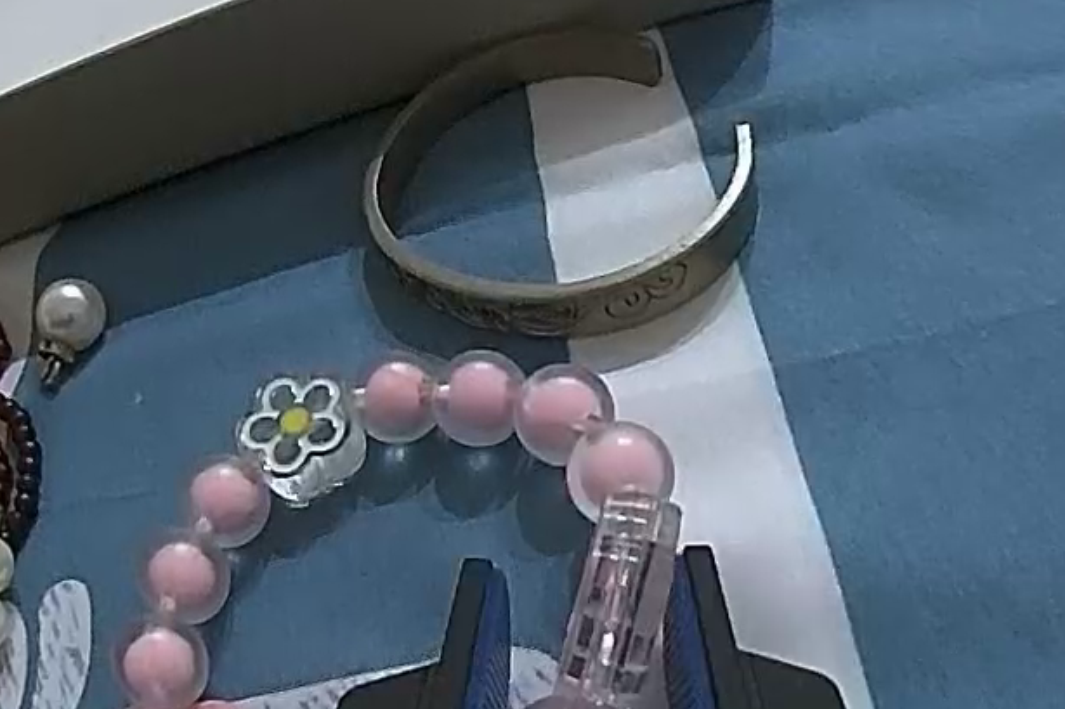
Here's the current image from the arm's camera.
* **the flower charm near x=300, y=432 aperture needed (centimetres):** 1.7
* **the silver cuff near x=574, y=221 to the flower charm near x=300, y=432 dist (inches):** 2.3
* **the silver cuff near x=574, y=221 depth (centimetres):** 17.6
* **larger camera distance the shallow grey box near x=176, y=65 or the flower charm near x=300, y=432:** shallow grey box
